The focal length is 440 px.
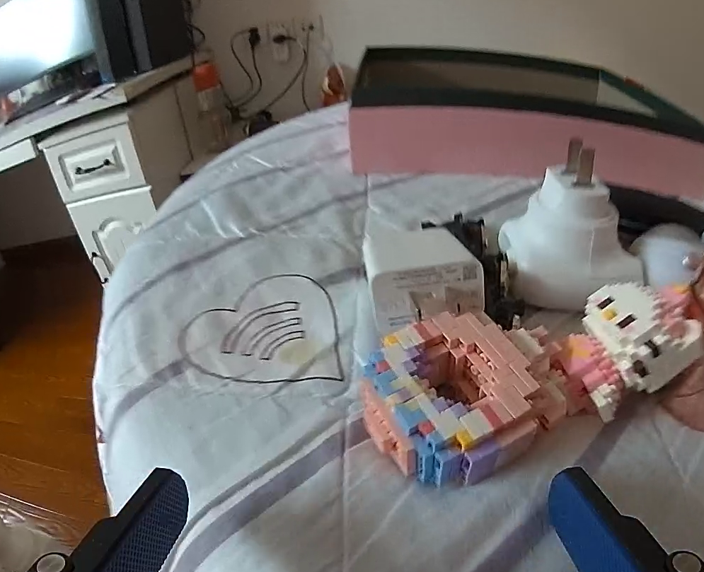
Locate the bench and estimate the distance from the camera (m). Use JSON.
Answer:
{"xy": [261, 558], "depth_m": 0.099}

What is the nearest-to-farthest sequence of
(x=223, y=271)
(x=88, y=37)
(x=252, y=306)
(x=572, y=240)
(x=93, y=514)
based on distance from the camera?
(x=572, y=240), (x=252, y=306), (x=223, y=271), (x=93, y=514), (x=88, y=37)

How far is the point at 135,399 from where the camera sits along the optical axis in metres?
0.148

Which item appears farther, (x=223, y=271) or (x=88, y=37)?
(x=88, y=37)

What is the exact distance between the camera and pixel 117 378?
0.518ft

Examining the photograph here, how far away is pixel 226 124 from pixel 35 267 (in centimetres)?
129.4

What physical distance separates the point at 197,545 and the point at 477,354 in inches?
3.99

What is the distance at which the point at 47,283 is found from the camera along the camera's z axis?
154.5 cm

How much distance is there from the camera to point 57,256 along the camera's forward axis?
1715mm

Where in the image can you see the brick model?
(447, 396)

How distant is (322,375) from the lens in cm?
14.7

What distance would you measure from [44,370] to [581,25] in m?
2.042

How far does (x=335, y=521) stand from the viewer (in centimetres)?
10.5

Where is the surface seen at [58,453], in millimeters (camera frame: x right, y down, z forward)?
(-793, 415, 908)

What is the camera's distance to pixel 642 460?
10.7 cm

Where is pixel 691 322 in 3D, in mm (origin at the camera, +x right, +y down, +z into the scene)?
(107, 7, 107)

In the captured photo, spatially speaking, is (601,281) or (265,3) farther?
(265,3)

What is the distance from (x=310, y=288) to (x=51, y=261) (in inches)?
80.63

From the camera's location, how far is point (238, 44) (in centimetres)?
121.5
